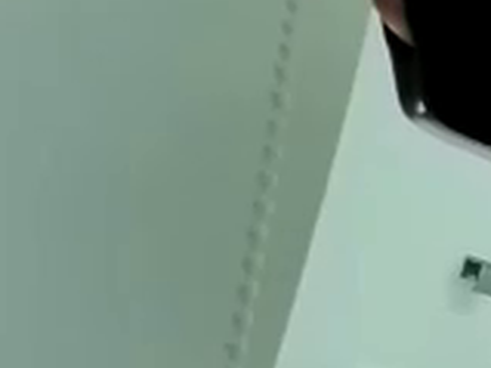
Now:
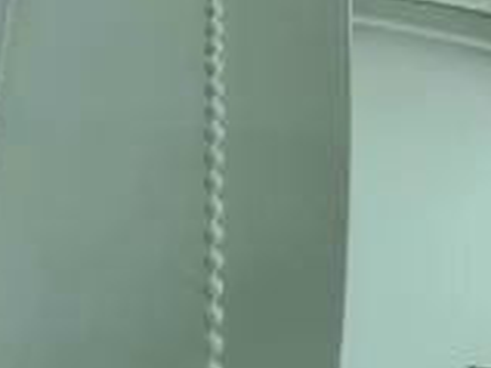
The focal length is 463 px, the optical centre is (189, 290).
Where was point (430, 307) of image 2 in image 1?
[442, 188]
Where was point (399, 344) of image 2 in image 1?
[404, 217]
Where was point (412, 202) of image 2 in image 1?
hidden
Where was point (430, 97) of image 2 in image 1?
out of view
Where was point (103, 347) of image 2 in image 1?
out of view
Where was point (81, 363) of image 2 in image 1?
out of view
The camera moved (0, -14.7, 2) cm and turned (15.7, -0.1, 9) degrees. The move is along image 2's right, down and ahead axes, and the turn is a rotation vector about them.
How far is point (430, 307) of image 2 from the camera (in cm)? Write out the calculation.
Match in image 1: (442, 188)
Lens distortion: too large to triangulate
Depth ~ 168.2 cm
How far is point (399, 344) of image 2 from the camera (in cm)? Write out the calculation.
Match in image 1: (404, 217)
Lens distortion: too large to triangulate
Depth ~ 167.6 cm
